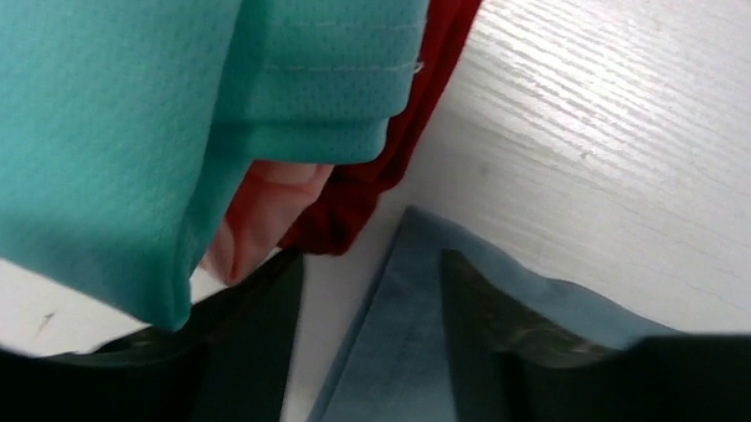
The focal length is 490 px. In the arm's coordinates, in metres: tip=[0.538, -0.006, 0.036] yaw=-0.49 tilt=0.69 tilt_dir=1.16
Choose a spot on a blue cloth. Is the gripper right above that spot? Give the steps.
Blue cloth: at (186, 42)
Where the gripper would land: (375, 245)
Error right in the picture ≈ -0.012 m
Error up in the picture ≈ 0.054 m
Picture right, in the arm's axes = (cos(yaw), sin(yaw)) = (cos(-0.49), sin(-0.49)) = (0.882, -0.471)
Picture up, in the arm's axes = (-sin(yaw), cos(yaw)) = (0.471, 0.882)
Move = error right × picture right + error up × picture up = -0.012 × (0.882, -0.471) + 0.054 × (0.471, 0.882) = (0.015, 0.053) m
Target = tip + move = (0.538, -0.006) + (0.015, 0.053) = (0.553, 0.047) m
Length of the move = √(0.015² + 0.053²) = 0.055 m
Lined up (within 0.02 m)? 0.055 ≥ 0.02, so no
